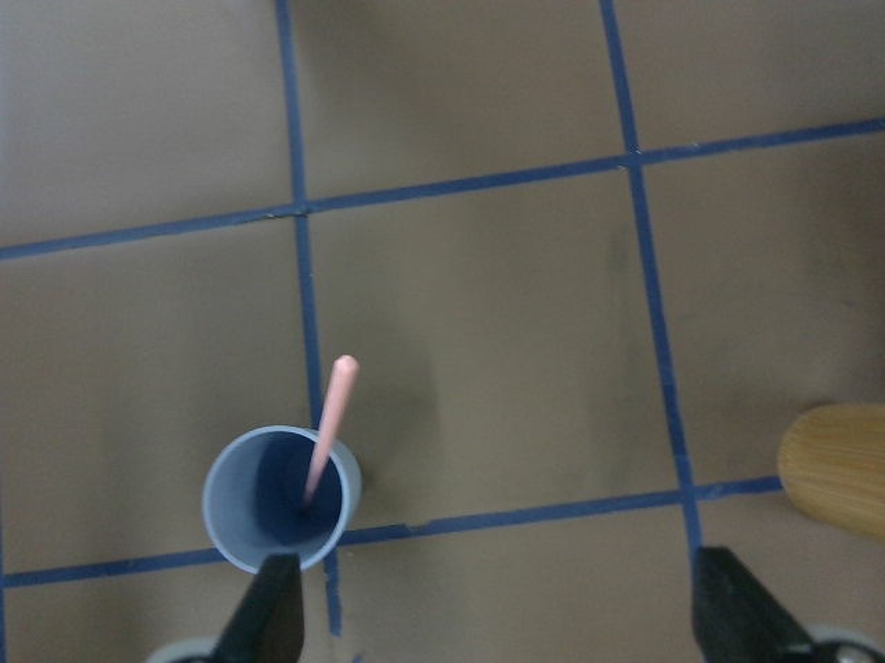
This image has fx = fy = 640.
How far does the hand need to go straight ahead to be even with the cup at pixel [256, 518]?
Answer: 220 millimeters
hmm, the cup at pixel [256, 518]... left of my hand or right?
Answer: Left
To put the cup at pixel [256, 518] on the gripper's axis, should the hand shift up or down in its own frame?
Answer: Down
